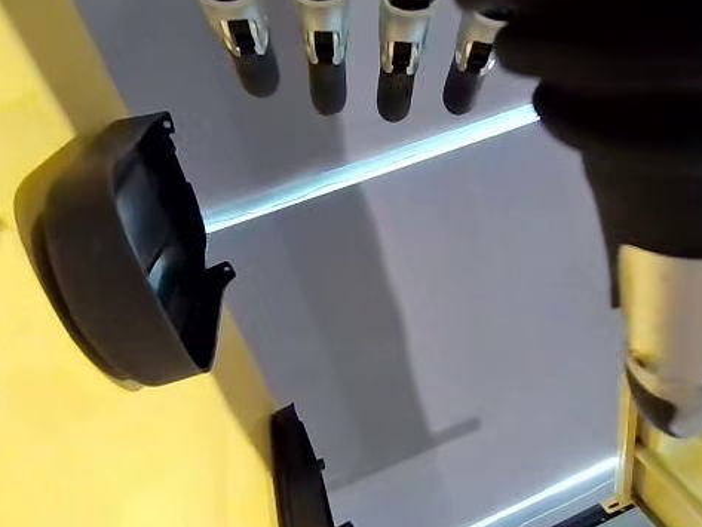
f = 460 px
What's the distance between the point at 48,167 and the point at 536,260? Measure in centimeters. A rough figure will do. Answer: Close to 102 cm.
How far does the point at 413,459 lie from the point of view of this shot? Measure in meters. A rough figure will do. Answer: Depth: 1.28 m.
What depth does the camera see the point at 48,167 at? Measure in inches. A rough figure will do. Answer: That's 11 in.
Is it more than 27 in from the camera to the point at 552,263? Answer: Yes
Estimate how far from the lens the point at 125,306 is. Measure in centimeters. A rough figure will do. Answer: Estimated at 23 cm.
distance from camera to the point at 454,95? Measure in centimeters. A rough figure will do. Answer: Estimated at 24 cm.
